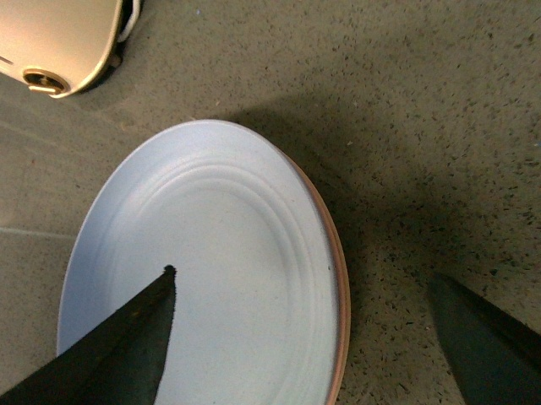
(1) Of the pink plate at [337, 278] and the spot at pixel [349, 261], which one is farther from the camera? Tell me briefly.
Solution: the spot at pixel [349, 261]
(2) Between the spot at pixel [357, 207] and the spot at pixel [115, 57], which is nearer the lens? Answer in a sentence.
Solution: That's the spot at pixel [357, 207].
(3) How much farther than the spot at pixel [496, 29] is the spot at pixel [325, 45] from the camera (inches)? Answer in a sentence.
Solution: It's 2.1 inches farther away.
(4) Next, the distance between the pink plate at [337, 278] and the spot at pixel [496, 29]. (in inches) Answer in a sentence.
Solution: I get 5.9 inches.
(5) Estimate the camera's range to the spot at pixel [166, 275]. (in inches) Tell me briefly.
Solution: Maybe 3.7 inches.
